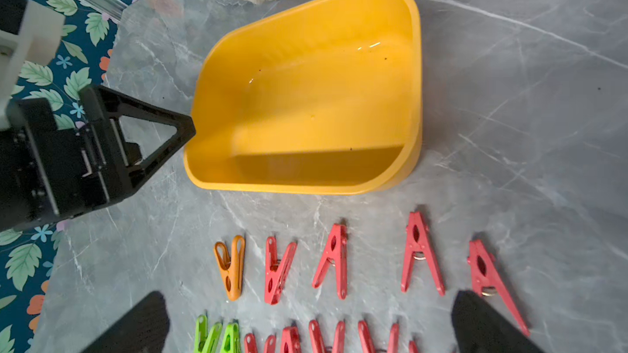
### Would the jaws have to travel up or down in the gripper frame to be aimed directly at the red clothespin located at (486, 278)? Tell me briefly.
Shift down.

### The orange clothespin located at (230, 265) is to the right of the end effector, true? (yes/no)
no

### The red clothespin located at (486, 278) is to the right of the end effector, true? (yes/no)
yes

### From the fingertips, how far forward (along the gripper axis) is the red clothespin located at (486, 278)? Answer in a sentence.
The along-axis distance from the fingertips to the red clothespin located at (486, 278) works out to 7.3 cm.

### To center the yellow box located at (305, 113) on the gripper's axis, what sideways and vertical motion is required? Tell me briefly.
Go 0.4 cm to the right and 2.8 cm down.

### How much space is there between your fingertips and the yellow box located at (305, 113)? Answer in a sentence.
From the fingertips, the distance to the yellow box located at (305, 113) comes to 23.6 cm.

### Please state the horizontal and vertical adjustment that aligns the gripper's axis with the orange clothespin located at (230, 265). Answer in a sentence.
The gripper should go 7.5 cm to the left and 15.8 cm down.

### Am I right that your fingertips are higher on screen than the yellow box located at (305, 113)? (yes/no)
No.

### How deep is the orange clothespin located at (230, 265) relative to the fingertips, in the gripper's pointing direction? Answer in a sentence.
Ignoring sideways offset, the orange clothespin located at (230, 265) is ahead of the fingertips along the gripper's pointing direction by 15.7 cm.

